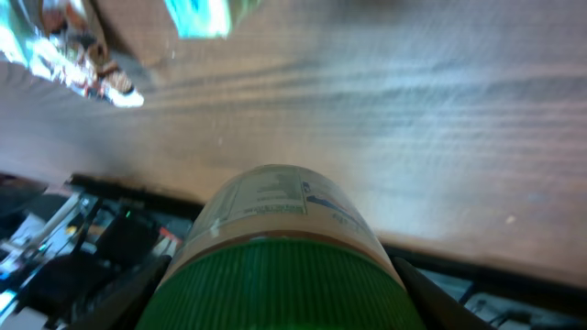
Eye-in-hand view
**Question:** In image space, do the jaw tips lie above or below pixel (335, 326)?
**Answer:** Above

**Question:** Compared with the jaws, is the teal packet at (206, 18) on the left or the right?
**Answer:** Left

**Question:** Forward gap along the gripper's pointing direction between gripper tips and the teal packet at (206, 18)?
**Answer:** 5.1cm

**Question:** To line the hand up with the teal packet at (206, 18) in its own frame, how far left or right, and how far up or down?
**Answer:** Left by 3.2cm, up by 7.4cm

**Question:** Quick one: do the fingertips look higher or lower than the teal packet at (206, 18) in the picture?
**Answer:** Lower

